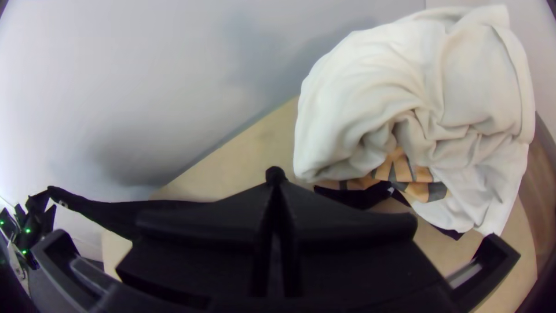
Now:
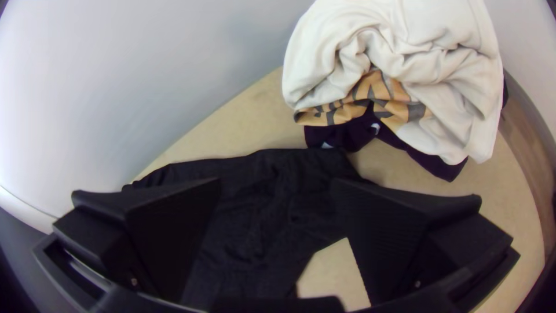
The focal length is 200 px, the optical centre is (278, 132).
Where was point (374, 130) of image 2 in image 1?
[388, 193]
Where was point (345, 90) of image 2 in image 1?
[364, 172]
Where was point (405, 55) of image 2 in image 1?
[437, 142]
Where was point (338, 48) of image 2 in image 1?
[365, 135]
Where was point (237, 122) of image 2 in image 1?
[242, 165]
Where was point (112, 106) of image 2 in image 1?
[109, 140]
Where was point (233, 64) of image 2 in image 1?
[235, 98]
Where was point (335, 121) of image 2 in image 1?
[348, 187]
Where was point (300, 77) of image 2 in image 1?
[316, 160]
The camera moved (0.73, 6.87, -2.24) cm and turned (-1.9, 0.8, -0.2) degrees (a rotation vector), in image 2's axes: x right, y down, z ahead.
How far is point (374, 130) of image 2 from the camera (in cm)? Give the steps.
Match in image 1: (388, 193)
Lens distortion: too large to triangulate
Depth by eye: about 23.0 cm
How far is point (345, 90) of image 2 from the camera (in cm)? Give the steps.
Match in image 1: (364, 172)
Lens distortion: too large to triangulate
Depth by eye: about 18.0 cm
